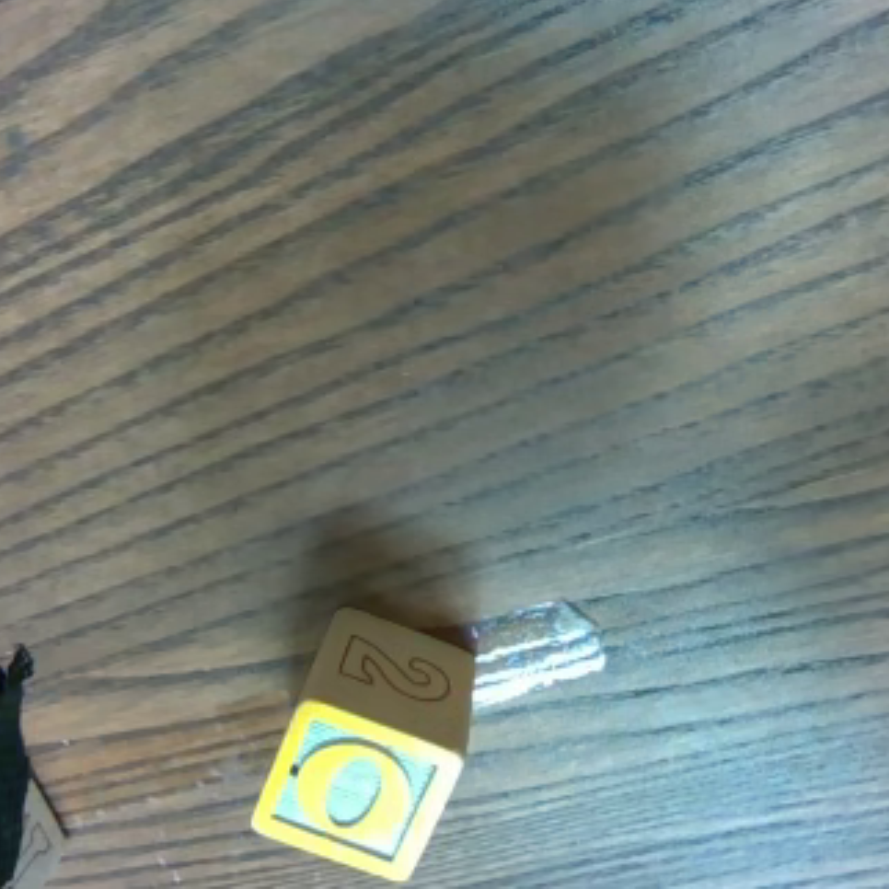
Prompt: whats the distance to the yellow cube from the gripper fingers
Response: 65 millimetres

